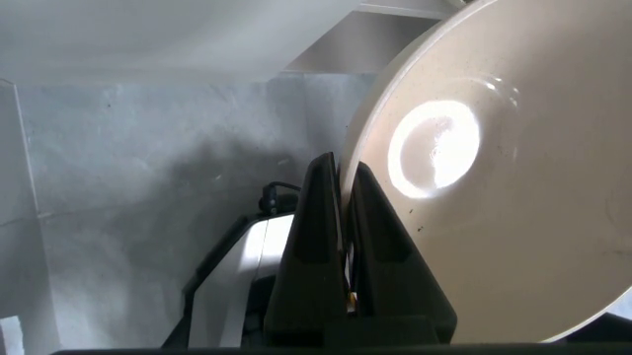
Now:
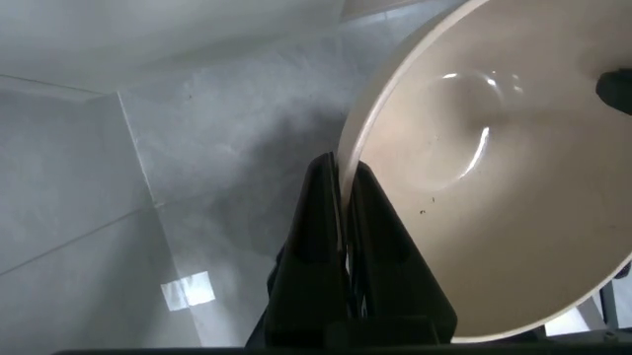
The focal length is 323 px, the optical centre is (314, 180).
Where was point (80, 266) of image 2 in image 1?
out of view
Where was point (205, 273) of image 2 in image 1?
[91, 297]
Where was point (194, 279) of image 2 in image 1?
[74, 304]
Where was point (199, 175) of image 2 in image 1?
[104, 187]
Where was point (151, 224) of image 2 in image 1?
[32, 237]
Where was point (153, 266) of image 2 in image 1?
[29, 286]
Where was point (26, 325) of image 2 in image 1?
out of view
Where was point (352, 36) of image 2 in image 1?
[275, 85]
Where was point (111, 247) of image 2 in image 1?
out of view
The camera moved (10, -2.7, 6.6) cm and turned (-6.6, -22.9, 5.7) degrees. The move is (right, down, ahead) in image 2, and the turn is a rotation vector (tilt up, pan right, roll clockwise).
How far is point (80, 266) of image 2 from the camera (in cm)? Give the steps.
In image 1: out of view, so can't triangulate
Estimated depth ≈ 44.3 cm
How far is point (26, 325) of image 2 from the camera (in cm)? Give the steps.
In image 1: out of view, so can't triangulate
Estimated depth ≈ 35.0 cm
